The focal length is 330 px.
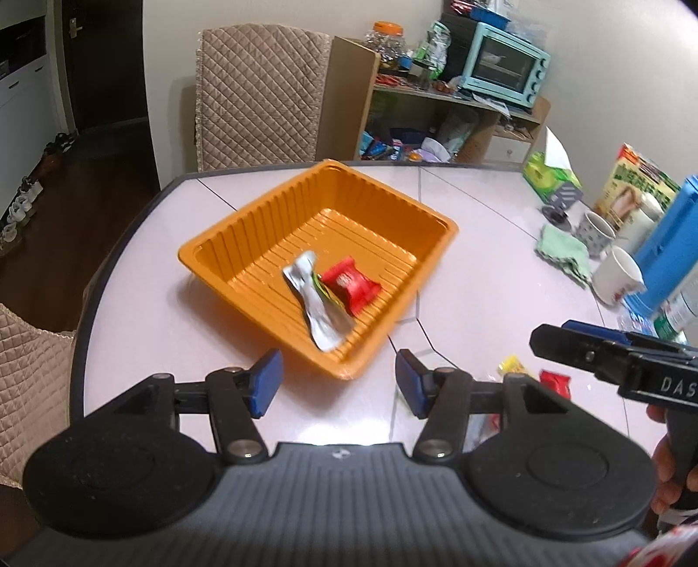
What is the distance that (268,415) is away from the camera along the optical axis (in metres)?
0.275

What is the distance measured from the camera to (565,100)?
1.004m

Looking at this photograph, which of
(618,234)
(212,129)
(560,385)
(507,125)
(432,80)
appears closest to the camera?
(560,385)

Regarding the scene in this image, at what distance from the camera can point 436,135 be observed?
53.91 inches

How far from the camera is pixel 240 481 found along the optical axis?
0.049 m

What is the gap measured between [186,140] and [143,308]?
1142 mm

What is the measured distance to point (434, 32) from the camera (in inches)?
39.47

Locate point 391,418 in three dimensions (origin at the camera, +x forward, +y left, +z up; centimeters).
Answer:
(29.2, -4.9, -13.9)

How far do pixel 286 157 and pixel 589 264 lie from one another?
1021mm

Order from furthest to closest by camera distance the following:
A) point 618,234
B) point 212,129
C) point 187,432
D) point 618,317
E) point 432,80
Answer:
point 432,80, point 212,129, point 618,234, point 618,317, point 187,432

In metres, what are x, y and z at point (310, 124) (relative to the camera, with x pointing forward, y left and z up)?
(1.067, 0.108, 0.539)

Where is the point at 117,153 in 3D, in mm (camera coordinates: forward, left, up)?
(1832, 1631, 890)

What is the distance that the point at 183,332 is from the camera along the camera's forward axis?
31.5cm

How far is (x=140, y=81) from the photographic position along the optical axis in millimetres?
1881

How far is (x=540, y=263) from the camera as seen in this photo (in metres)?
0.498

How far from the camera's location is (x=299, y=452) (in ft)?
0.194

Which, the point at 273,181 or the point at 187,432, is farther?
the point at 273,181

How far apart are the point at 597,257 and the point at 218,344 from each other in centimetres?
74.2

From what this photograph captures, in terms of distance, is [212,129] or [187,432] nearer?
[187,432]

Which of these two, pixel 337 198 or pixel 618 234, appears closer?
pixel 337 198

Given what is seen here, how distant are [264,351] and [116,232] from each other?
150.5cm

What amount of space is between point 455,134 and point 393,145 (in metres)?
0.318

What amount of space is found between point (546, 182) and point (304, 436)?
75.0 cm
